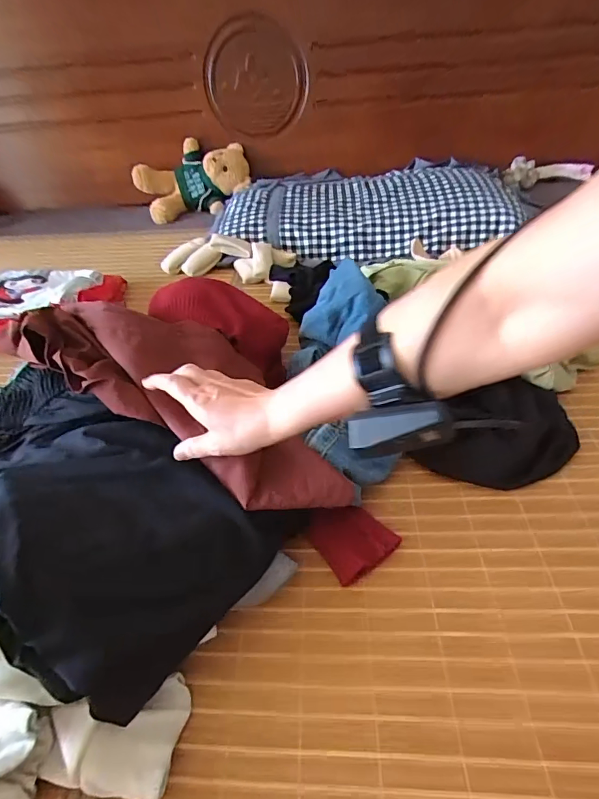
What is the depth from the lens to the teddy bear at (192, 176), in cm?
112.6
